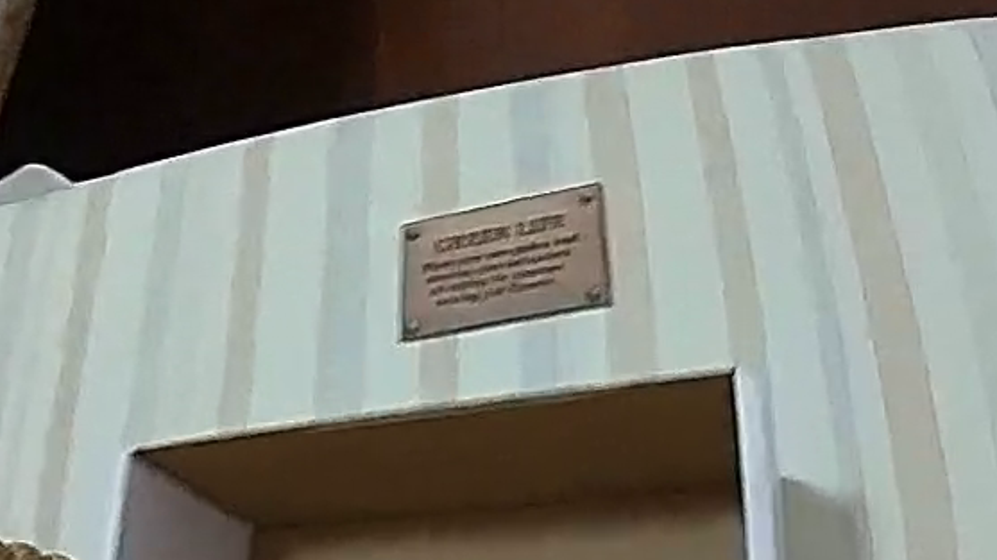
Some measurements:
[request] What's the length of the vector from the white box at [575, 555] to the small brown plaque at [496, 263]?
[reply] 11.0 cm.
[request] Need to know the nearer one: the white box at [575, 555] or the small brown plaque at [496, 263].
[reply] The white box.
